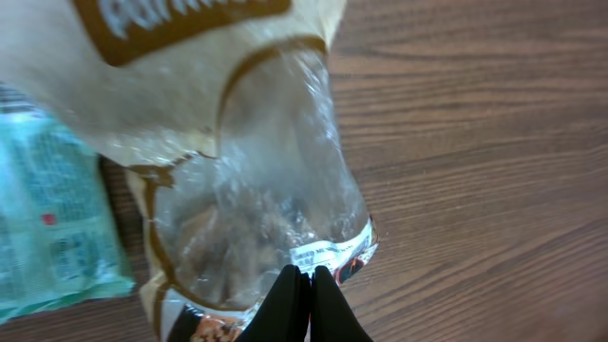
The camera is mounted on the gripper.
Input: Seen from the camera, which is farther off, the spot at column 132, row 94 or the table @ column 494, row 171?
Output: The table @ column 494, row 171.
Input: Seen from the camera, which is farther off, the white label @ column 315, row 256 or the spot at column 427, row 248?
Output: The spot at column 427, row 248.
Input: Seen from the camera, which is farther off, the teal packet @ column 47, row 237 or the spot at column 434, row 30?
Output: The spot at column 434, row 30.
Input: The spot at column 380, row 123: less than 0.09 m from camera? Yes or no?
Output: No.
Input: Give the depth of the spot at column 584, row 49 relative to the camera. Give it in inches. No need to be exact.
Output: 9 in.
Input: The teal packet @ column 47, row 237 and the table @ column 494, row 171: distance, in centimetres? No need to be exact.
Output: 28 cm.
